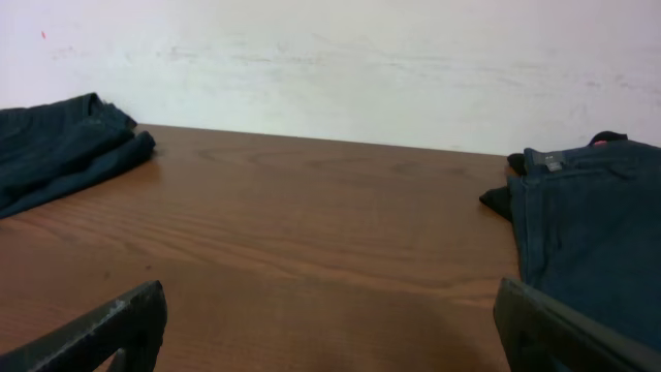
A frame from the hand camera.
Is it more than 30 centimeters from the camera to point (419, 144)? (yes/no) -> yes
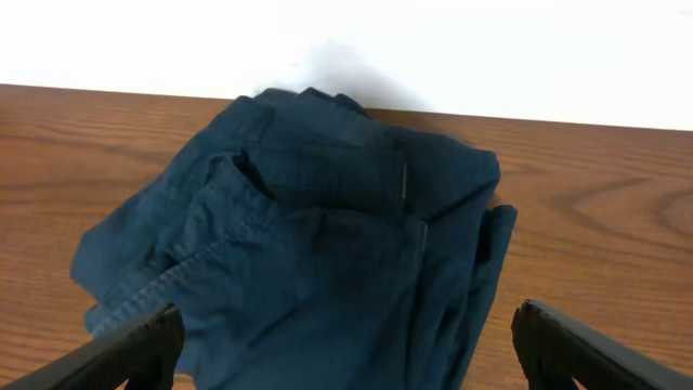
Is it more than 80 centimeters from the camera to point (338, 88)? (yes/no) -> no
